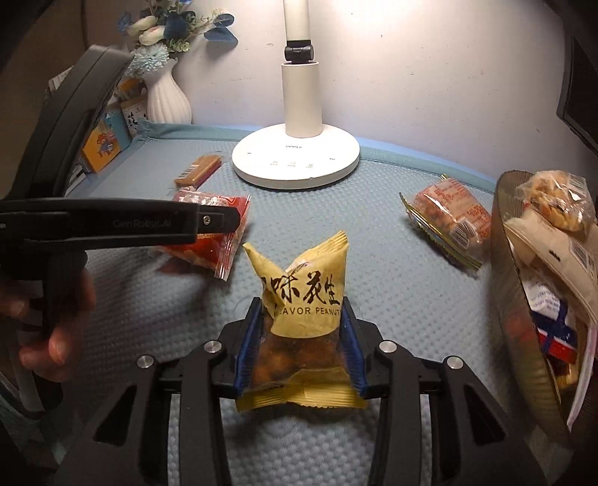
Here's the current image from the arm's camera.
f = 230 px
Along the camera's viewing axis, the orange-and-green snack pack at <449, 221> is 14.6 centimetres out.
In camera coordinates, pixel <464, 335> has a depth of 12.1 centimetres.
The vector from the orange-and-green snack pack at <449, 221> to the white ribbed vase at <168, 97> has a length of 46.3 centimetres.
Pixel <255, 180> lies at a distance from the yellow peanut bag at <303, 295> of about 16.7 centimetres.
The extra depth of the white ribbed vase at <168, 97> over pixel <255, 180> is 8.1 centimetres.
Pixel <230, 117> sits 37.6 centimetres from the camera.
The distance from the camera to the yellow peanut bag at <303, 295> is 9.3 centimetres.
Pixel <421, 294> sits 14.6 centimetres from the camera.
